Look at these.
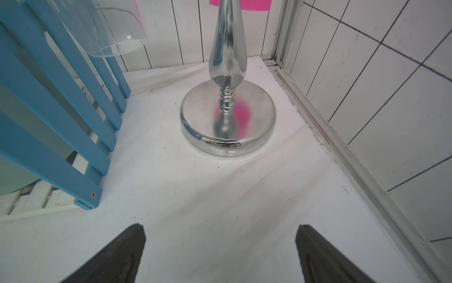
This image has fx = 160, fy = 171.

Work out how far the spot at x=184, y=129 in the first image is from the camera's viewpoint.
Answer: Looks like 0.227 m.
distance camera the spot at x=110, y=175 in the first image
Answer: 0.195 m.
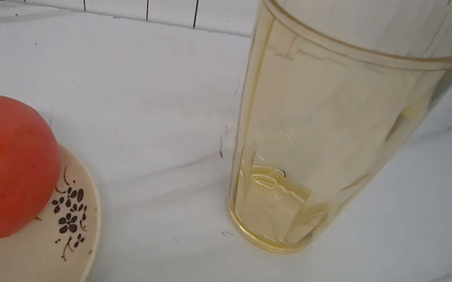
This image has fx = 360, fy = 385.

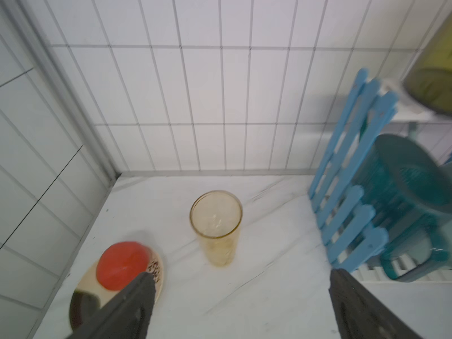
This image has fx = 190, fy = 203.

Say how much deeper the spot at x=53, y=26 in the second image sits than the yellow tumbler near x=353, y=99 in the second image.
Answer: Around 0.201 m, I think.
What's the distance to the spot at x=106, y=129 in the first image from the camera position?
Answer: Roughly 0.204 m from the viewpoint.
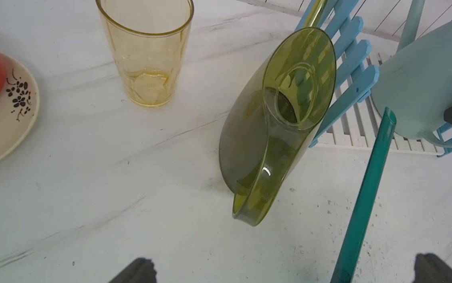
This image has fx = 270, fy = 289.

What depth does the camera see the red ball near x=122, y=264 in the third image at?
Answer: 0.324 m from the camera.
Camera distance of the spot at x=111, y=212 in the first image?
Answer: 0.169 m or so.
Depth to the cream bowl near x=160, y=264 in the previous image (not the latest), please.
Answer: Its depth is about 0.379 m.
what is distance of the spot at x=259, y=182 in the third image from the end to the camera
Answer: About 0.195 m.
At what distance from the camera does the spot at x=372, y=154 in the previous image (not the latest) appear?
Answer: I'd estimate 0.306 m.
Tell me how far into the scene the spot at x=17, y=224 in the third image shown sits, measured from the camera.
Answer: 0.350 m or so.
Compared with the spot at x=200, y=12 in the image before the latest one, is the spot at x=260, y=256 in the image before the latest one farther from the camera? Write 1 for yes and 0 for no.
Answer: 1
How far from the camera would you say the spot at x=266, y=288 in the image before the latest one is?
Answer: Around 0.349 m.
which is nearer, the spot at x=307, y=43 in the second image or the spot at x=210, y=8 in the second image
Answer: The nearer one is the spot at x=307, y=43 in the second image.
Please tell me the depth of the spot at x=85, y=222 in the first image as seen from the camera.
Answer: Looks like 0.162 m.
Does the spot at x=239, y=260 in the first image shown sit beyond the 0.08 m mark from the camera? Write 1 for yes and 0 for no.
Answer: 1
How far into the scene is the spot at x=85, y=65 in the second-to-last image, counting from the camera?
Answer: Close to 0.394 m.
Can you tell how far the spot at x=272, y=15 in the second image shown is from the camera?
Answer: Roughly 0.144 m.
